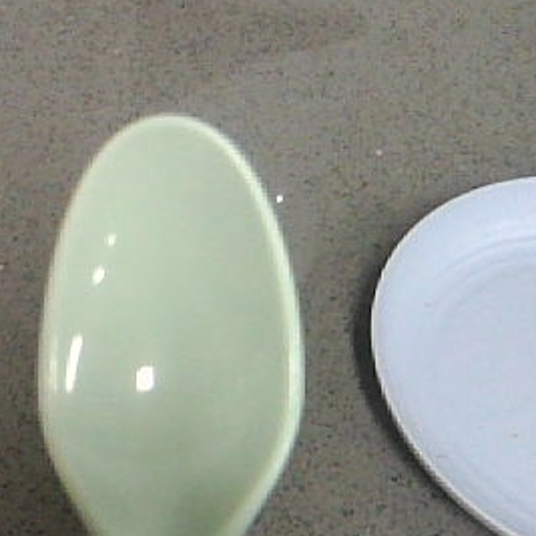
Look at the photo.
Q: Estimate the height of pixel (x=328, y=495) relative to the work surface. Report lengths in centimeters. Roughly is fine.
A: 0 cm
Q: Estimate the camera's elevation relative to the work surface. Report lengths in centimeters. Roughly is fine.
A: 39 cm
